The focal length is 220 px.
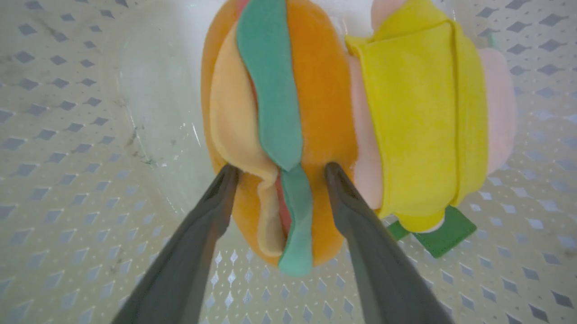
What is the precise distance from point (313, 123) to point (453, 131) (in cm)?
6.2

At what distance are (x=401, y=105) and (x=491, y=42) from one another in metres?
0.098

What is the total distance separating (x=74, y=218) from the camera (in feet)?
0.378

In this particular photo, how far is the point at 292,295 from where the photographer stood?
0.150 metres

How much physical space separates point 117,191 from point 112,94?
65 millimetres

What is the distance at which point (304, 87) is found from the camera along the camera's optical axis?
0.092 m

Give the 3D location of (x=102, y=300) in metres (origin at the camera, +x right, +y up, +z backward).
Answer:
(-0.100, -0.078, -0.114)

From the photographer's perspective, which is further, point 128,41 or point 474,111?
point 128,41

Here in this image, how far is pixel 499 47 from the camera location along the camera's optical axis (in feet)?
0.411

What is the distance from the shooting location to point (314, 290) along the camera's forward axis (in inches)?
5.85

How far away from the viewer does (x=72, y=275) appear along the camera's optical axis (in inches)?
4.19

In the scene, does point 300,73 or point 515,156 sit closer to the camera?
point 300,73

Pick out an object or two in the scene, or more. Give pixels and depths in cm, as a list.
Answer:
- plush toy (325, 112): 9.6 cm
- basket (68, 179): 11.5 cm

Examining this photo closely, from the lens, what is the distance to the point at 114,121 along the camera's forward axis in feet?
0.478

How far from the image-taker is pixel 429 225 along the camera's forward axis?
12.5 cm

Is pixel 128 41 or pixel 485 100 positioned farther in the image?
pixel 128 41

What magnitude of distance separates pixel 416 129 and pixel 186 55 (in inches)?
5.94

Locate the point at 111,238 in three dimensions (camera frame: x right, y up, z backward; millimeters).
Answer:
(-107, -50, -131)
